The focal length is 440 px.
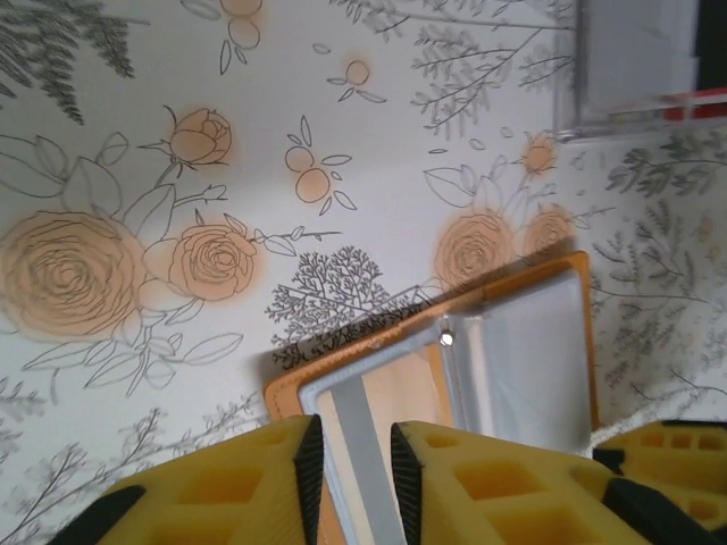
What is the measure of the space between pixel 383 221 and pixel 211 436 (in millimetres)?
101

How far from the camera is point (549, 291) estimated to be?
19.8 cm

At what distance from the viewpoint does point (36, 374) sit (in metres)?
0.134

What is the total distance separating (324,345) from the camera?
0.560 ft

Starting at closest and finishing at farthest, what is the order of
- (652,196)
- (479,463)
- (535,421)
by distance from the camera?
1. (479,463)
2. (535,421)
3. (652,196)

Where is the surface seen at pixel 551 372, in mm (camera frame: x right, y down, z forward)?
(86, 46, 205)

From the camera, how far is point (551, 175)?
0.199 metres

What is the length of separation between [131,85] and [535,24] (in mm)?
155

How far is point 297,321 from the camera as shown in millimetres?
164

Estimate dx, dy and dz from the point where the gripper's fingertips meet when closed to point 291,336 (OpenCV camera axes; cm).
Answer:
(-3.0, -1.1, 7.1)

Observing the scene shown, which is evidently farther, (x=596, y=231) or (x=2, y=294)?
(x=596, y=231)

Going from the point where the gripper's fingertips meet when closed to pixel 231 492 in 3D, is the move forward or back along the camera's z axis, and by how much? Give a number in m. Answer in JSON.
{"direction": "back", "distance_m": 0.023}

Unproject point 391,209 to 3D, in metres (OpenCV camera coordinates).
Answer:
(0.009, -0.024, 0.170)

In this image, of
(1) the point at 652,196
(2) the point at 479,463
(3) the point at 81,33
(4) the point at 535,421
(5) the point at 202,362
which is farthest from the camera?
(1) the point at 652,196

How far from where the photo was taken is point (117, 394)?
14.4 cm

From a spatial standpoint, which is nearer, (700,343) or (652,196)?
(652,196)

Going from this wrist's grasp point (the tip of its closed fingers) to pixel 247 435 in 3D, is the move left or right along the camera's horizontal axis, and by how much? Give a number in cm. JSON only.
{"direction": "left", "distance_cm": 2.4}

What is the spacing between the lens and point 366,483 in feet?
0.603

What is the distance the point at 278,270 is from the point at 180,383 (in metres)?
0.051

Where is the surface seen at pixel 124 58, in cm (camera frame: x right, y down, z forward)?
(-7.0, -6.2, 12.7)

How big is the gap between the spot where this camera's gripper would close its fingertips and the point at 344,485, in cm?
9.9

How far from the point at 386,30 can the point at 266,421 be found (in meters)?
0.150

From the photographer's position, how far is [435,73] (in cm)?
16.6

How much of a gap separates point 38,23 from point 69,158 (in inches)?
1.38

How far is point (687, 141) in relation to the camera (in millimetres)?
231

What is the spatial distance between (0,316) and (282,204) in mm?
89

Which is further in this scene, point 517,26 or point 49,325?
point 517,26
